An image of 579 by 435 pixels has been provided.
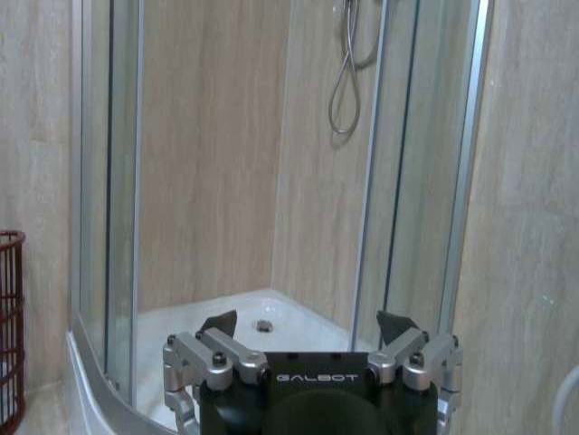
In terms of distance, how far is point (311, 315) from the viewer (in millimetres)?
1318

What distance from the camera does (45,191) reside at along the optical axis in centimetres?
90.1

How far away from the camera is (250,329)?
126.0cm

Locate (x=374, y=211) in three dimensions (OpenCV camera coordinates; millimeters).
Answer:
(180, -18, 636)

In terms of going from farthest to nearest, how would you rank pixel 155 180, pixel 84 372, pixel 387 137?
pixel 155 180 > pixel 84 372 > pixel 387 137

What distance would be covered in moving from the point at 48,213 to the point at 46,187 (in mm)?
61

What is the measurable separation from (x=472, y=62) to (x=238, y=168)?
0.936 m

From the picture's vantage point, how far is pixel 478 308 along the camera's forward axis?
873 mm

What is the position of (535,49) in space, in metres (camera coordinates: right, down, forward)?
(0.658, -0.351, 0.790)

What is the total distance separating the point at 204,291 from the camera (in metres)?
1.313

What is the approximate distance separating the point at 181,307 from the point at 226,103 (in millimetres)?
683

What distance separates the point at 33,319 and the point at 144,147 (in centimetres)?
53.6

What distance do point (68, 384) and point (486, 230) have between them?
1292mm

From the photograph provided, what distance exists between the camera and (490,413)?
85.4 centimetres

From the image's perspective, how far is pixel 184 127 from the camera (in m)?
1.164

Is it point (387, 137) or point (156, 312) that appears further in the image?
point (156, 312)

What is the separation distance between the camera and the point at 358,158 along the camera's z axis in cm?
118.0

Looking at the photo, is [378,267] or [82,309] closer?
[378,267]

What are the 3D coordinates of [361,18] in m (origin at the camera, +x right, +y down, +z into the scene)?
(0.280, -0.616, 1.178)

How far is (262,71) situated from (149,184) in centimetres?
64.4

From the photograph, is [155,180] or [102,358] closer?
[102,358]

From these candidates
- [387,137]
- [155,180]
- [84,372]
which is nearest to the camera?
[387,137]

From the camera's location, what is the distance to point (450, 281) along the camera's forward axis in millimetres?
911
